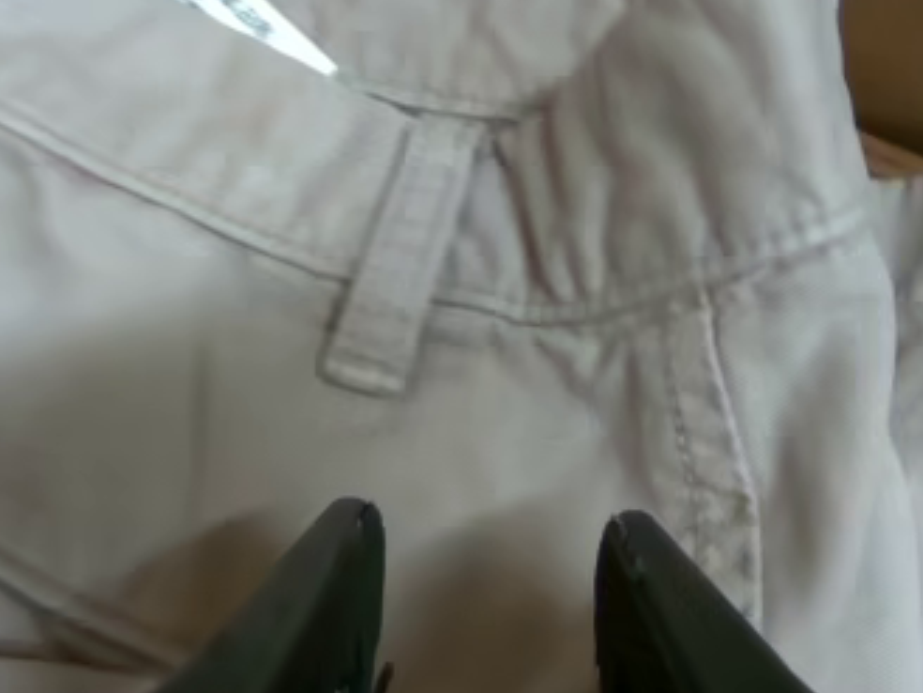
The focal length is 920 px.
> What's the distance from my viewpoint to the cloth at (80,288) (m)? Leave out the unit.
0.137
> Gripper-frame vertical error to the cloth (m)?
0.004 up
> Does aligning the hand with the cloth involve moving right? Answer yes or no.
no
